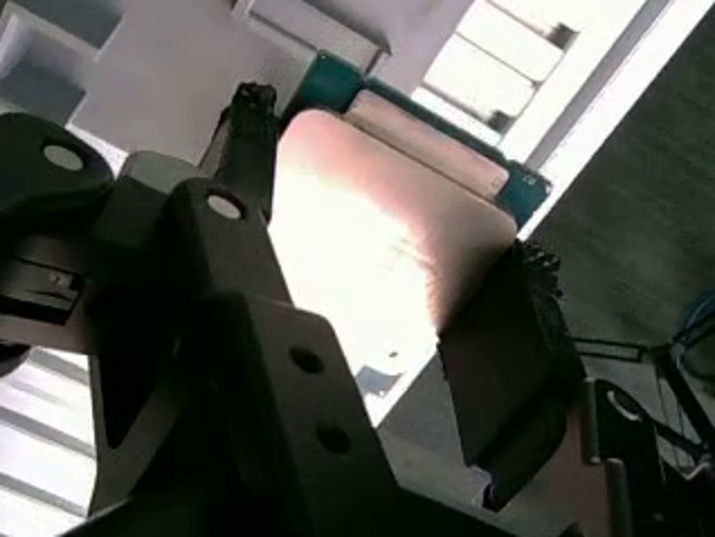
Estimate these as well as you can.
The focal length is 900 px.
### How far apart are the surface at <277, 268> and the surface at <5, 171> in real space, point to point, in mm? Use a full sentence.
A straight line from the surface at <277, 268> to the surface at <5, 171> would be 32 mm long.

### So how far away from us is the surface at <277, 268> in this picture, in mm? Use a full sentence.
The camera is separated from the surface at <277, 268> by 102 mm.

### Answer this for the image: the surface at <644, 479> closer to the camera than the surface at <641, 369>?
Yep

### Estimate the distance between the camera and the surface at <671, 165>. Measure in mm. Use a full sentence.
Measured from the camera, the surface at <671, 165> is 1291 mm away.

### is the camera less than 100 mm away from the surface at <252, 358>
Yep

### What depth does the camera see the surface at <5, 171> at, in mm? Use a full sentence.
The camera sees the surface at <5, 171> at a depth of 97 mm.

